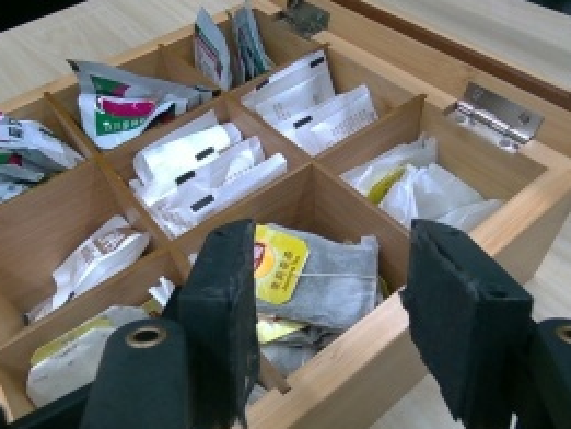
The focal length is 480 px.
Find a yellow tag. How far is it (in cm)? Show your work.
Position in the image: (278, 257)
Edge pixels: (281, 233), (281, 303)
Size in the image = 303 - 233 = 70 px
True size ≈ 2.8 cm
Distance from the camera = focal length · true size / size in the image = 480 · 2.8 / 70 = 19.2 cm
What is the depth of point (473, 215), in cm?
19.5
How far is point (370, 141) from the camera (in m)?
0.218
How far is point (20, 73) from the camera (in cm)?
41.5
